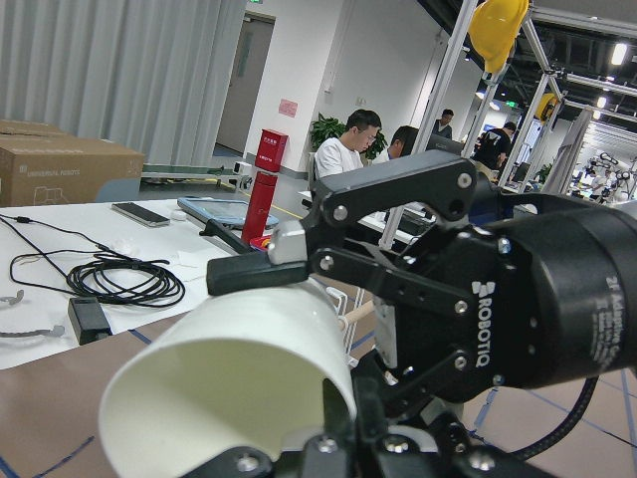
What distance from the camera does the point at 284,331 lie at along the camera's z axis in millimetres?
144

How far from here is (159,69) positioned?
3.93 metres

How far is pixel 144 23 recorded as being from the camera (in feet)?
12.05

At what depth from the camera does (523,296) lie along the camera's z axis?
187 mm

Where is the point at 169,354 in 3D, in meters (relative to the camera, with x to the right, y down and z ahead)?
(-0.057, 0.043, 0.175)

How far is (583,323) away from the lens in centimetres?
17.5

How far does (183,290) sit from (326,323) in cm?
89.0

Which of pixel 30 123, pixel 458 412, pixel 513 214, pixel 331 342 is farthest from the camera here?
pixel 30 123

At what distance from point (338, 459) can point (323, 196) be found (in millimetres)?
91

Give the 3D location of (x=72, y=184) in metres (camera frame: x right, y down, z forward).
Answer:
(-1.505, -0.340, 2.790)

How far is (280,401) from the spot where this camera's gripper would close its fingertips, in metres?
0.05

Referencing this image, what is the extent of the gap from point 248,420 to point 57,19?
12.497 feet

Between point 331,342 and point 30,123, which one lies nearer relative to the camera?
point 331,342

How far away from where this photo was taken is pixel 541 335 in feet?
0.59

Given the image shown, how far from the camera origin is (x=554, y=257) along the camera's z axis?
18.1cm

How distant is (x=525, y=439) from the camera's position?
72.1 cm

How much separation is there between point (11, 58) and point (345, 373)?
12.278 feet

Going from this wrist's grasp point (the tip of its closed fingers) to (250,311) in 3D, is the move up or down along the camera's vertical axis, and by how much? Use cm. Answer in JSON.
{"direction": "up", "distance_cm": 3.4}

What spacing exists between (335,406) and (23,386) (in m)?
0.53

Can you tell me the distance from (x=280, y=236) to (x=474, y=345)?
0.313ft

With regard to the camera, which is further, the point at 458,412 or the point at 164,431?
the point at 458,412

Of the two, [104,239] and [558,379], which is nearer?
[558,379]

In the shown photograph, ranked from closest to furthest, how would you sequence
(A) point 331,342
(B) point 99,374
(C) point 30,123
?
(A) point 331,342
(B) point 99,374
(C) point 30,123

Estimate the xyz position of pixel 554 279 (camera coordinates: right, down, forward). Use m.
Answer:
(0.090, 0.015, 0.177)

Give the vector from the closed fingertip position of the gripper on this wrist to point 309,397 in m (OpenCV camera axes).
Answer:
(-0.018, 0.009, 0.037)

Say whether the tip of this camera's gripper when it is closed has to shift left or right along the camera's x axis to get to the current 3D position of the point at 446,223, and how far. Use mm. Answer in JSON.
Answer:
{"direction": "right", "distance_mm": 38}

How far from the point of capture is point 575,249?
7.26 inches
